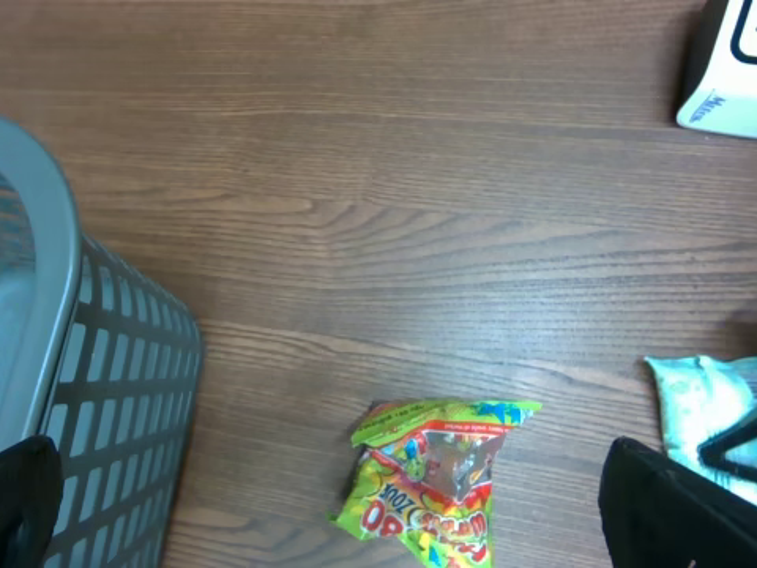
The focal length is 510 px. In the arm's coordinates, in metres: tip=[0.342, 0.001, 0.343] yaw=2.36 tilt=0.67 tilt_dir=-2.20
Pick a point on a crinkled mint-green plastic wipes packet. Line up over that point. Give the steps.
Crinkled mint-green plastic wipes packet: at (716, 393)
Going straight down, the gripper lands at: (373, 410)
Error right in the image ~ 0.259 m
Error up in the image ~ 0.015 m
Image right, in the arm's axes = (cos(yaw), sin(yaw)) = (cos(2.36), sin(2.36)) = (-0.710, 0.704)
Image up, in the arm's axes = (-sin(yaw), cos(yaw)) = (-0.704, -0.710)
Move = error right * image right + error up * image up = 0.259 * (-0.710, 0.704) + 0.015 * (-0.704, -0.710) = (-0.194, 0.172) m
Goal = tip + move = (0.342, 0.001) + (-0.194, 0.172) = (0.148, 0.173) m
Distance to move = sqrt((-0.194)**2 + 0.172**2) = 0.259 m
Lined up to begin with (within 0.02 m)? 0.259 >= 0.02, so no
